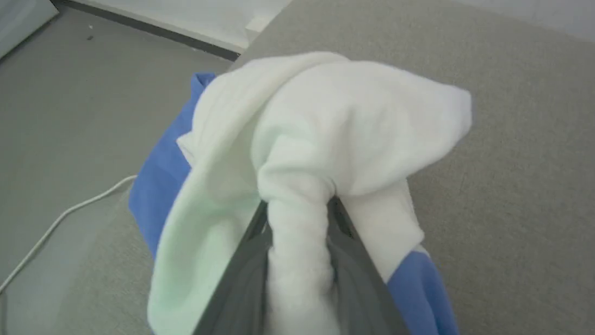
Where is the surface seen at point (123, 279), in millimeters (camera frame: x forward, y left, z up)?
(187, 118, -77)

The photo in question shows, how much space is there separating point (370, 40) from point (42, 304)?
30.86 inches

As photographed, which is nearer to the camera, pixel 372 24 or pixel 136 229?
pixel 136 229

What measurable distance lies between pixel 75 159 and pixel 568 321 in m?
0.922

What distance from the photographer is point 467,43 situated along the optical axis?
0.233m

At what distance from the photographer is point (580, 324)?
13.1 centimetres

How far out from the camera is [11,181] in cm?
67.8

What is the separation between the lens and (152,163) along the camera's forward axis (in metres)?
0.205

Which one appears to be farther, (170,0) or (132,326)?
(170,0)

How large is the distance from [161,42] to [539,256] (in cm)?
112.1

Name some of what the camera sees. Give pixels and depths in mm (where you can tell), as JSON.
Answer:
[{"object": "grey floor", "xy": [46, 109], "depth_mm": 778}, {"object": "garment", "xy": [345, 114]}, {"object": "thin white cable", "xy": [46, 234]}]

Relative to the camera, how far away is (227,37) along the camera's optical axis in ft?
2.729

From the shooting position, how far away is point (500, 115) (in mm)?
193

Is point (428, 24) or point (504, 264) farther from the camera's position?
point (428, 24)

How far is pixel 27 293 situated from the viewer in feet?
1.860

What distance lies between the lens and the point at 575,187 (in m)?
0.161

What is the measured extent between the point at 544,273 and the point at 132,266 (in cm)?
26.0

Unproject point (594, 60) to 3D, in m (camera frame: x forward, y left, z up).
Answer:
(0.212, -0.268, 0.097)
